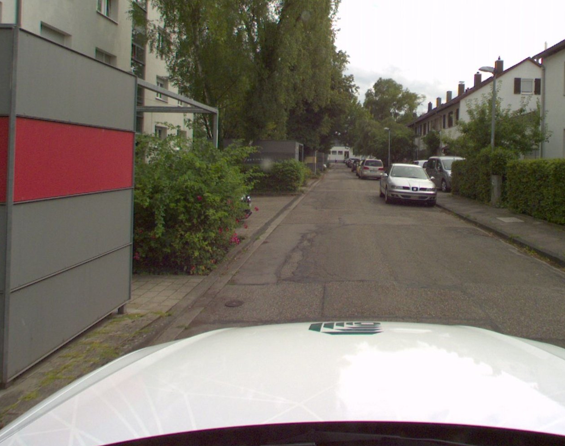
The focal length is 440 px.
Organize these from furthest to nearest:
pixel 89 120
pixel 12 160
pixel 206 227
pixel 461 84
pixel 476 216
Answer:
pixel 461 84 > pixel 476 216 > pixel 206 227 > pixel 89 120 > pixel 12 160

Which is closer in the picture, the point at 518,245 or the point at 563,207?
the point at 518,245

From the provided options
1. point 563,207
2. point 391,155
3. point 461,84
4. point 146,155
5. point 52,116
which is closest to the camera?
point 52,116

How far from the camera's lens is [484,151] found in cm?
1403

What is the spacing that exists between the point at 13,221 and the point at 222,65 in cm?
1646

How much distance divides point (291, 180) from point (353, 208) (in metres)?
5.90

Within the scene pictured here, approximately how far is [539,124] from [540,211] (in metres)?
10.0

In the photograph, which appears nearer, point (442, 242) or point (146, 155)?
point (146, 155)

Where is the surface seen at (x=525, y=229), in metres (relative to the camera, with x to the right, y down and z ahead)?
(5.32, 0.16, 9.05)

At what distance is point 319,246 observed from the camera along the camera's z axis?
771 cm

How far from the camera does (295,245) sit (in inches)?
316

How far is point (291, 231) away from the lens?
948 cm

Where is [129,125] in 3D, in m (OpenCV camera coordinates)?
(-1.45, -0.96, 4.37)

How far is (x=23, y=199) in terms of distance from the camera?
3080mm

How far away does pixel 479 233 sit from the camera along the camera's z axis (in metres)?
9.11

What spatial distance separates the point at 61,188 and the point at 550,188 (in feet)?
32.6

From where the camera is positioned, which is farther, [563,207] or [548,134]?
[548,134]

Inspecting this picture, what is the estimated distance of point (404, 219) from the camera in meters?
11.0

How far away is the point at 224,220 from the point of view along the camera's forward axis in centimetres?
690

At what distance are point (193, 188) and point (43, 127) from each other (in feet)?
10.1

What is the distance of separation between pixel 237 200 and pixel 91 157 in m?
3.28

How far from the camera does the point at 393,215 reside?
11.8 metres

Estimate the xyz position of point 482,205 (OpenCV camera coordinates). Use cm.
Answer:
(645, -52, 1342)
